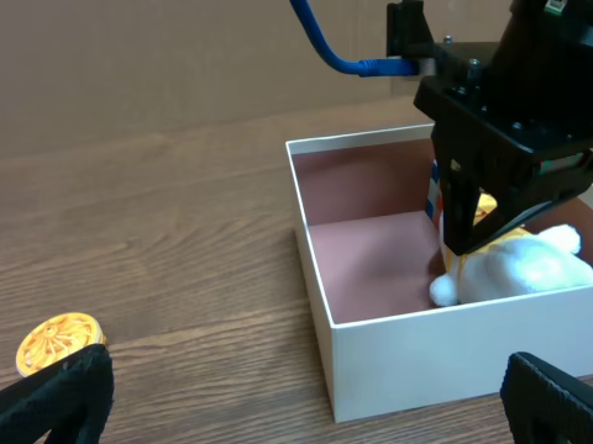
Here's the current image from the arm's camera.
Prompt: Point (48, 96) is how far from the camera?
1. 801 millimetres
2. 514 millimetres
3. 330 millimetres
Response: 2

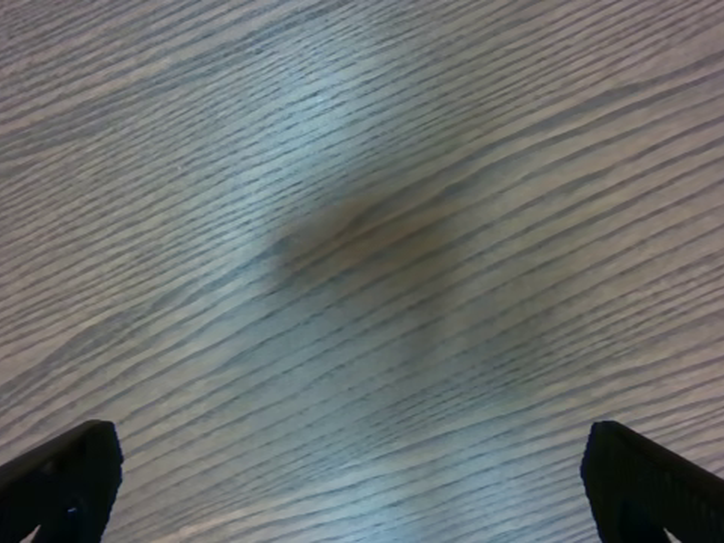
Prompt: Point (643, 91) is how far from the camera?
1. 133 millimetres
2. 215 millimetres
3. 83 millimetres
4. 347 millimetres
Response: 2

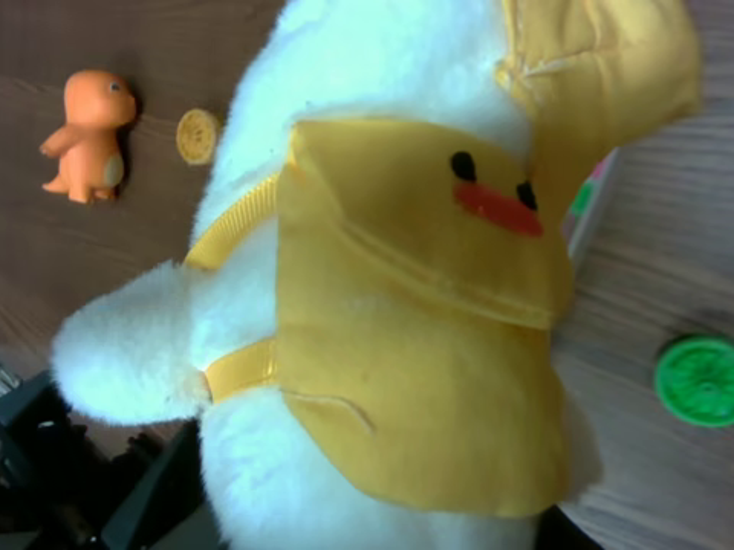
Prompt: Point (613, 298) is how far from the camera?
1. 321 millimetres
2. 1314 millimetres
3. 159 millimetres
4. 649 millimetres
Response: 1

